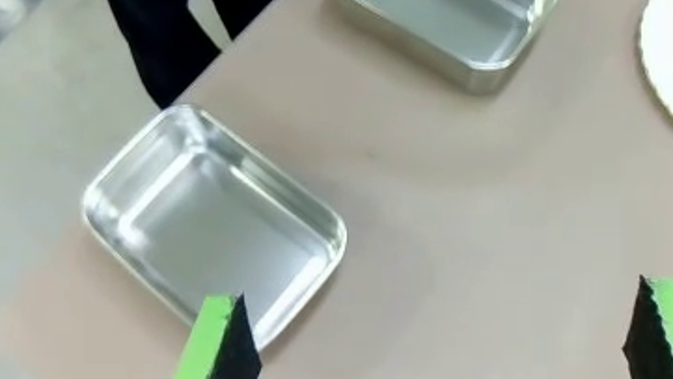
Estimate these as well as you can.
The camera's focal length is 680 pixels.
<question>If the hand sits mid-frame, which side of it, left or right, has less room to spare because of the white plate at pixel (670,27)?</question>
<answer>right</answer>
<question>Pulling the white plate at pixel (670,27) toward the side edge of the photo it's closest to: left or right?</question>
<answer>right</answer>
<question>Is a small leftward camera yaw a good way to centre the tray at pixel (198,213)?</question>
<answer>yes</answer>
